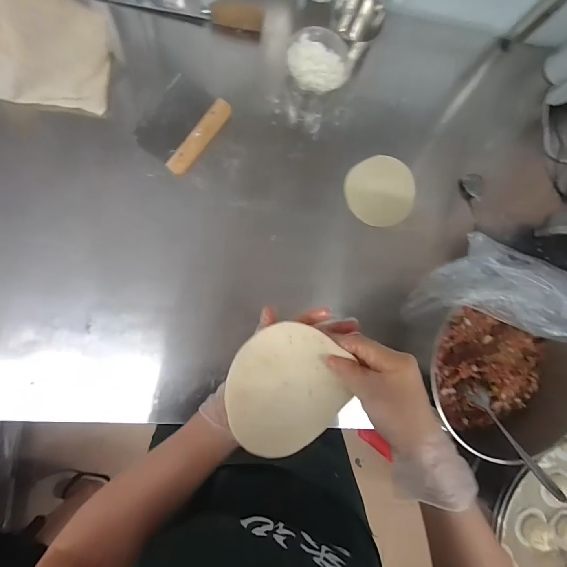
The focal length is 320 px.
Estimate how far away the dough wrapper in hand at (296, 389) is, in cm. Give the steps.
Edge pixels: (285, 321), (285, 457)
Physical size ≈ 13.8 cm
Apparent size = 457 - 321 = 136 px
Distance = focal length × physical size / apparent size = 320 × 13.8 / 136 = 32.5 cm
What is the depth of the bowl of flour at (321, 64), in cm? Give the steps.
Edge pixels: (318, 27), (318, 94)
Physical size ≈ 12.1 cm
Apparent size = 94 - 27 = 67 px
Distance = focal length × physical size / apparent size = 320 × 12.1 / 67 = 57.8 cm
